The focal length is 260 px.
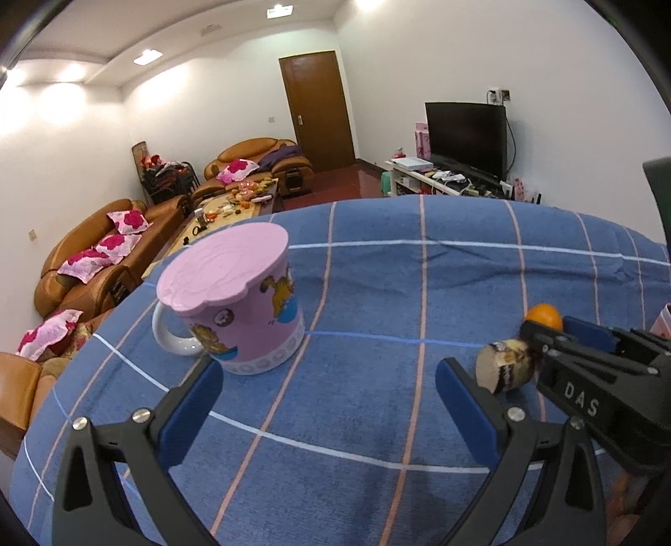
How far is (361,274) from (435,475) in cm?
17.4

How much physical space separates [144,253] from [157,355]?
218.1cm

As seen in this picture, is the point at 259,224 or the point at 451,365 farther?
the point at 259,224

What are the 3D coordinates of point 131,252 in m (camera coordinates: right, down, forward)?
(-1.742, -0.310, 1.776)

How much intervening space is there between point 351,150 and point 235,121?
6.460 feet

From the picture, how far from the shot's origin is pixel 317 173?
12.944 feet

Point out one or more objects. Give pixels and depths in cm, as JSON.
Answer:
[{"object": "small wrapped roll", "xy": [505, 370], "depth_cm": 11.5}, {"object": "pink mug", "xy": [239, 307], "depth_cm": 14.3}]

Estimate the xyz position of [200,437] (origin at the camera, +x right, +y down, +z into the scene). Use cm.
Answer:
(-8.8, 10.4, 14.0)

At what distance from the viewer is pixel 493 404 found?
0.068 metres

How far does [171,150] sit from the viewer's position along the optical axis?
3.122 metres

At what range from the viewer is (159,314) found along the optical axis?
16.9cm

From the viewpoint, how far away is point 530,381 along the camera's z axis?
0.128 m

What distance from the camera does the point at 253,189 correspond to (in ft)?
5.696

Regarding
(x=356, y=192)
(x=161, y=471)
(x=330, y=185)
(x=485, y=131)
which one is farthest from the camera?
(x=330, y=185)

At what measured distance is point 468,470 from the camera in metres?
0.098

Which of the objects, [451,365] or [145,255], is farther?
[145,255]

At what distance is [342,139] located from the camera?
3770 millimetres

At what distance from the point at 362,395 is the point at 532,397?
0.119 metres
